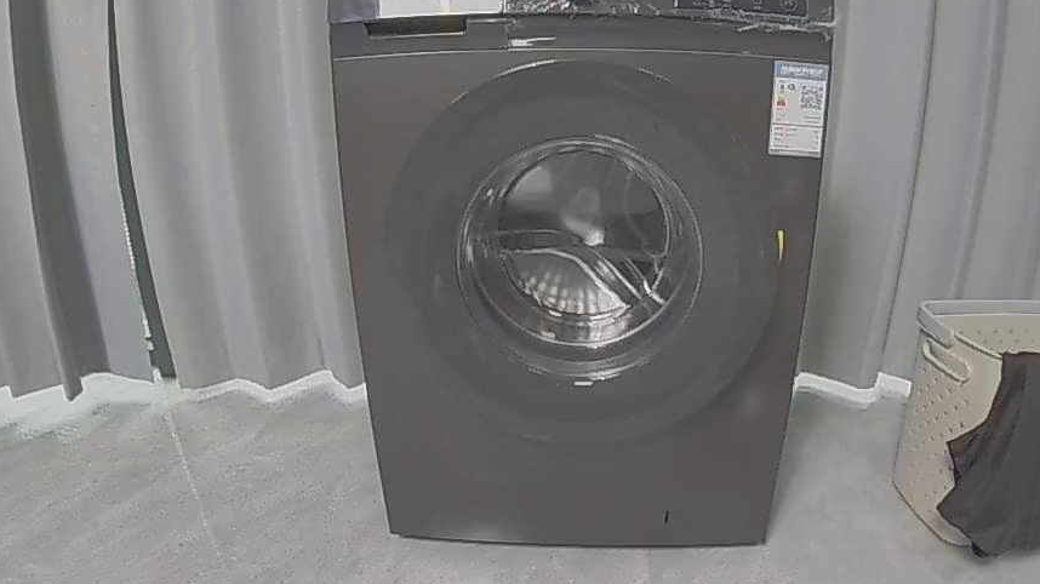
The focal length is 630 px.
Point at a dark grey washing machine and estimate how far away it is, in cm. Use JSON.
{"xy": [580, 138], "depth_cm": 68.9}
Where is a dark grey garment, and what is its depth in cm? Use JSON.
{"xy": [1024, 468], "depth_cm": 76.2}
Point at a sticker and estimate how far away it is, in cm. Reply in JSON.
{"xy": [798, 86], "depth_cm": 66.9}
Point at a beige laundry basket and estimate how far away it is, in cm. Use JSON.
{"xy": [967, 351], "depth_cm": 84.3}
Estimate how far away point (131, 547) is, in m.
0.90
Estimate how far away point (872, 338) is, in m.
1.36
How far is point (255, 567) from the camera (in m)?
0.89
